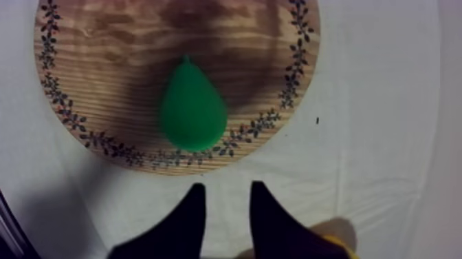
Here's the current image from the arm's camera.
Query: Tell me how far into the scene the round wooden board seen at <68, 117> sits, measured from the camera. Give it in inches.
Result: roughly 9.3 inches
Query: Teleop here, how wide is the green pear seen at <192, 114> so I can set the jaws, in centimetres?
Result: roughly 6.6 centimetres
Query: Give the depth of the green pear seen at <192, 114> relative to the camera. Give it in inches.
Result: roughly 8.6 inches
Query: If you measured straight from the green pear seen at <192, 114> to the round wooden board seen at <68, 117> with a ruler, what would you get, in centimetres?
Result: roughly 14.0 centimetres
